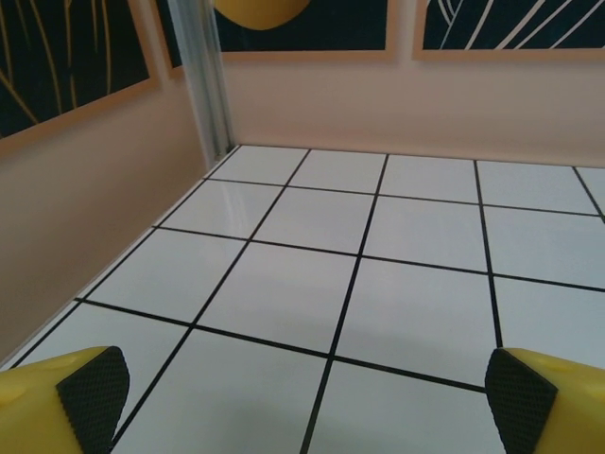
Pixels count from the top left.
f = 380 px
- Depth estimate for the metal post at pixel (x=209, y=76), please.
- In this image, the depth of the metal post at pixel (x=209, y=76) is roughly 0.489 metres.
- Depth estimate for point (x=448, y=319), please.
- In this image, the depth of point (x=448, y=319) is roughly 0.253 metres.
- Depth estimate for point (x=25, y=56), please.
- In this image, the depth of point (x=25, y=56) is roughly 0.290 metres.
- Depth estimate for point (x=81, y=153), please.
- In this image, the depth of point (x=81, y=153) is roughly 0.339 metres.
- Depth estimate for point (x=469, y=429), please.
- In this image, the depth of point (x=469, y=429) is roughly 0.195 metres.
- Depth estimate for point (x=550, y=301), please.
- In this image, the depth of point (x=550, y=301) is roughly 0.259 metres.
